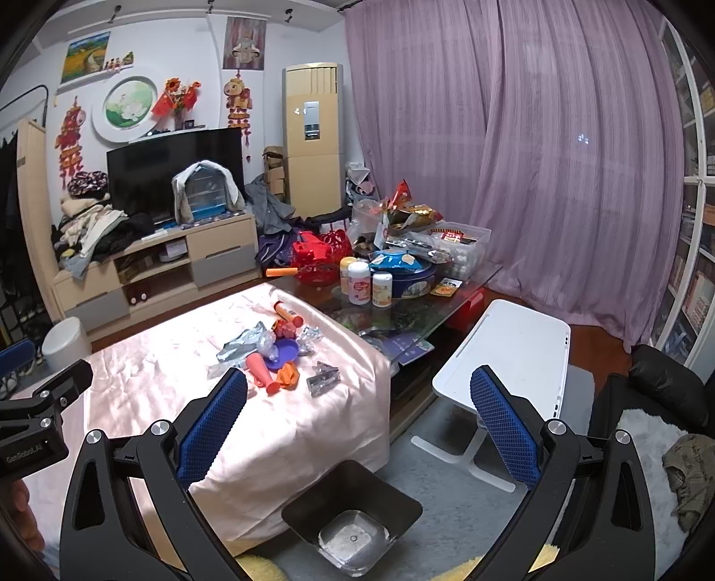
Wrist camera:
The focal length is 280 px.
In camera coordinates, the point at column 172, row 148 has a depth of one hundred forty-eight centimetres.
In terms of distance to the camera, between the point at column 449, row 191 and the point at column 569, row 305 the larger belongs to the point at column 449, row 191.
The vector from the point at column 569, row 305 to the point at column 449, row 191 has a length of one hundred twelve centimetres.
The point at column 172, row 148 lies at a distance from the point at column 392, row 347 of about two hundred seven centimetres.
